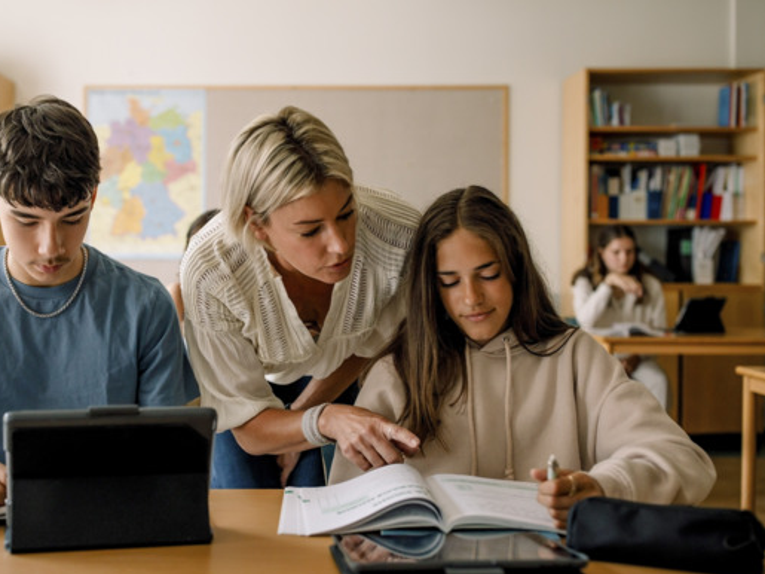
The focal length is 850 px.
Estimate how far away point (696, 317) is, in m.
3.96
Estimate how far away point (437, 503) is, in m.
1.10
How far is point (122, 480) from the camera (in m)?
1.00
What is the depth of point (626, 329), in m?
3.87
